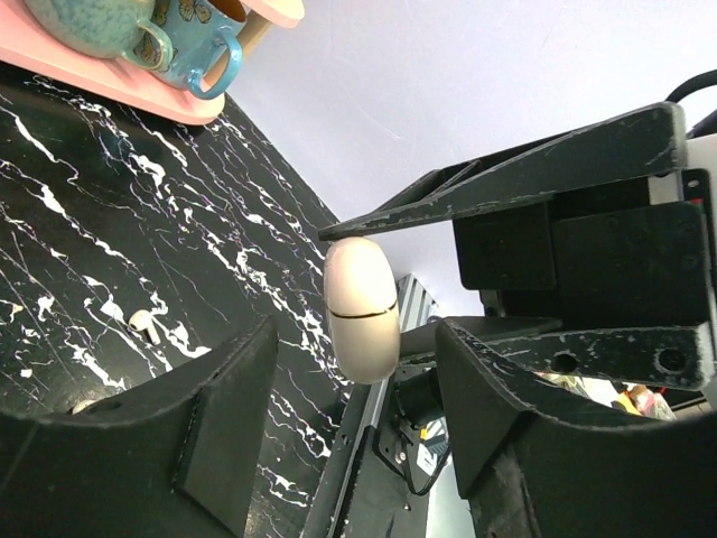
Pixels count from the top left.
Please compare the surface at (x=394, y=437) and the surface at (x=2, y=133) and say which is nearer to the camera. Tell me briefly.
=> Pretty sure it's the surface at (x=2, y=133).
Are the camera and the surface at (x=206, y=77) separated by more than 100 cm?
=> No.
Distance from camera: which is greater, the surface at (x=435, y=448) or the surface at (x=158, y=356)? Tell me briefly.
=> Probably the surface at (x=435, y=448).
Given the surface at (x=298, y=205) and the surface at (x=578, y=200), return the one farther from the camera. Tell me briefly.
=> Looks like the surface at (x=298, y=205).
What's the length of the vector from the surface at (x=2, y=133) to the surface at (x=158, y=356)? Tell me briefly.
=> Just about 23.2 cm.
